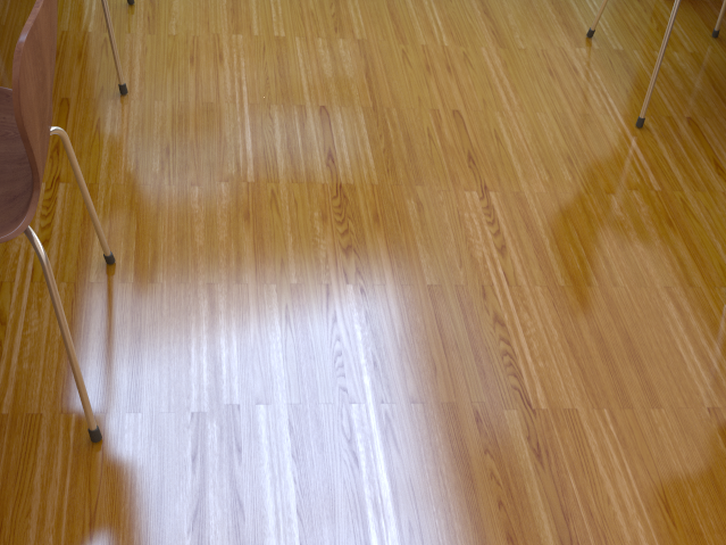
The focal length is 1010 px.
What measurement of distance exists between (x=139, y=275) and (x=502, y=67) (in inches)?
43.7

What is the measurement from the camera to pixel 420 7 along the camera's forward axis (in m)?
2.71

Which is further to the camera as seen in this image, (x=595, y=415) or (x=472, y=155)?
(x=472, y=155)

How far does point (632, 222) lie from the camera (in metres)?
2.10

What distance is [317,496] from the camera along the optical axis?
157 centimetres

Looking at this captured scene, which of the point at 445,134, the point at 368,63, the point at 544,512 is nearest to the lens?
the point at 544,512

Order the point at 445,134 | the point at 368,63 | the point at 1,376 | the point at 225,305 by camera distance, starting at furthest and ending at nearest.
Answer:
1. the point at 368,63
2. the point at 445,134
3. the point at 225,305
4. the point at 1,376

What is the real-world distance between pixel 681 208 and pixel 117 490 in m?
1.30

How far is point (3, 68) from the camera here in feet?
7.75

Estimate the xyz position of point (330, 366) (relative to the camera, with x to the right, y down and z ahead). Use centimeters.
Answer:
(-6, 16, 176)

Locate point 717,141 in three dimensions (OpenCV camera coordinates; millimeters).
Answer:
(839, -309, 2337)

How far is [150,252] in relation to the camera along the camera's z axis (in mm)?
1947

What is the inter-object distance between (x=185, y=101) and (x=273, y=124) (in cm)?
21

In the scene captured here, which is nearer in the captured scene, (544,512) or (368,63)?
(544,512)

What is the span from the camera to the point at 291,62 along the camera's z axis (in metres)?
2.46

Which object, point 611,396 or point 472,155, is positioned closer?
point 611,396

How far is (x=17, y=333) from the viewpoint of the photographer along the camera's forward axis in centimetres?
178

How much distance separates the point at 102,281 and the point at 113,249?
0.09 meters

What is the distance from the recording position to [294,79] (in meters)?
2.41

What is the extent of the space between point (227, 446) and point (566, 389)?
0.59 meters

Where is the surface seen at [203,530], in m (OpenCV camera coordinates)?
(-0.23, 0.38, 1.52)

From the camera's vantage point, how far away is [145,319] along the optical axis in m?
1.82

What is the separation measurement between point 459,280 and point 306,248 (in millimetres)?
306
